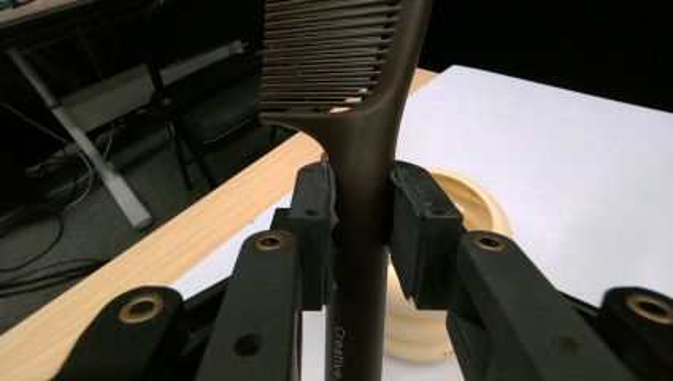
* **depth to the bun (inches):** Not in frame
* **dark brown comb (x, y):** (357, 103)
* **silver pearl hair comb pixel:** Not found
